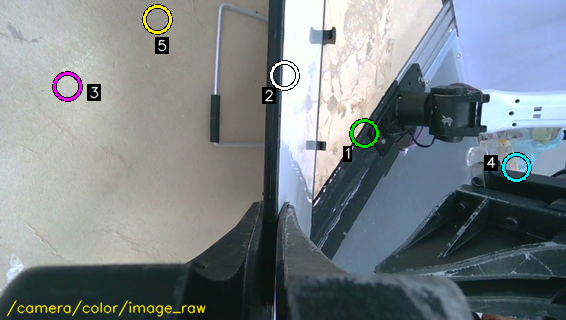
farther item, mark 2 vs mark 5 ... mark 5
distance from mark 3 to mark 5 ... 0.100 m
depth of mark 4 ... 1.084 m
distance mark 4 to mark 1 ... 0.937 m
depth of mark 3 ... 0.234 m
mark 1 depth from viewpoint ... 0.510 m
